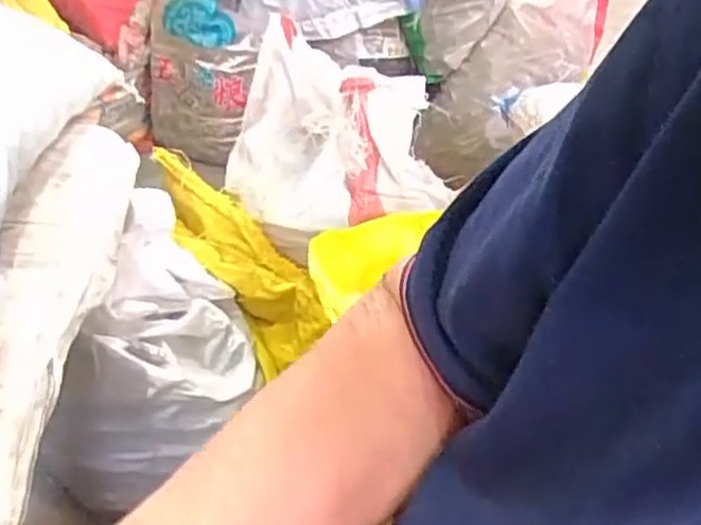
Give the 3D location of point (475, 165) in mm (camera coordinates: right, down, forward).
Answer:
(290, -225, 1715)

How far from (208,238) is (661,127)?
0.757 meters

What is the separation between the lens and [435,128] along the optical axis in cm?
165.9

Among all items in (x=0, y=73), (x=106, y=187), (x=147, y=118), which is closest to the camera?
(x=106, y=187)

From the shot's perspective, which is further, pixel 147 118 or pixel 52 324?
pixel 147 118

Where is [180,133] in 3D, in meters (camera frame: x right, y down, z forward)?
(-0.381, -0.291, 1.659)

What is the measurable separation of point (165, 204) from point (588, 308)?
58.1 cm

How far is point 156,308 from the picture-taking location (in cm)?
80.4

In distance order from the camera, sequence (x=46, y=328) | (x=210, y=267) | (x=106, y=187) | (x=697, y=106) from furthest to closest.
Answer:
(x=210, y=267) > (x=106, y=187) > (x=46, y=328) > (x=697, y=106)

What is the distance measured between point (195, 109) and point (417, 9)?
0.527 metres

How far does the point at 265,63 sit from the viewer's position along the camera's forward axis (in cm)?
99.9

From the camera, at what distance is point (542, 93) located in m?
0.989

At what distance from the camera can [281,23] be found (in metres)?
1.035

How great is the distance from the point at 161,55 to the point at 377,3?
1.507 ft

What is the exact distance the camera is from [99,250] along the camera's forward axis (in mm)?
626

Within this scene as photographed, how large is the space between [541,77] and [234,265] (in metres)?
1.068

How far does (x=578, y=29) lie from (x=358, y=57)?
1.651 feet

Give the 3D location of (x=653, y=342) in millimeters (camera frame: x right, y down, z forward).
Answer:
(87, 23, 213)

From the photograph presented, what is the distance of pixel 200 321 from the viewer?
32.24 inches

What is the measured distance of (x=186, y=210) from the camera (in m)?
0.939

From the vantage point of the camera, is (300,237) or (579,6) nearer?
(300,237)

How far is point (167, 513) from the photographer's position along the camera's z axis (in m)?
0.306

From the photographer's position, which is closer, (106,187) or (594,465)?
(594,465)
